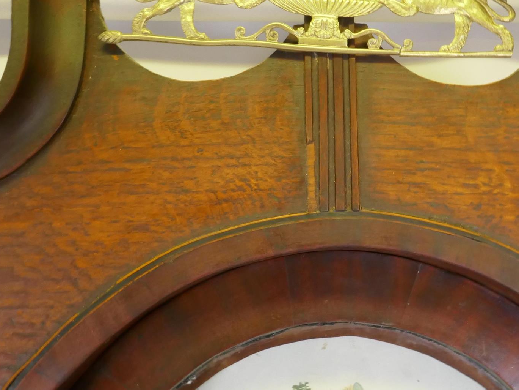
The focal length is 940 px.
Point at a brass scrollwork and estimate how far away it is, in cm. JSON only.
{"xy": [317, 8], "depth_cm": 49.7}
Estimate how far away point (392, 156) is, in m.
0.495
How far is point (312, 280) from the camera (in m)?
0.495
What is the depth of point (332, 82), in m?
0.499
